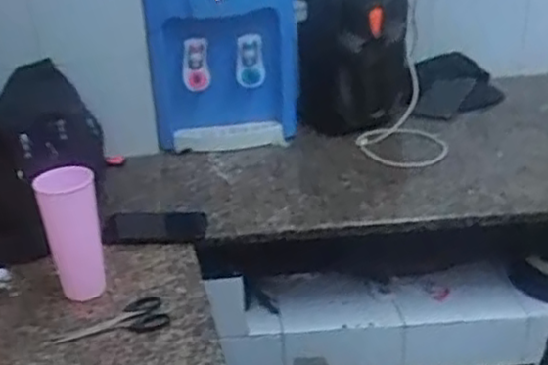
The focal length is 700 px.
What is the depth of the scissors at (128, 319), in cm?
89.1
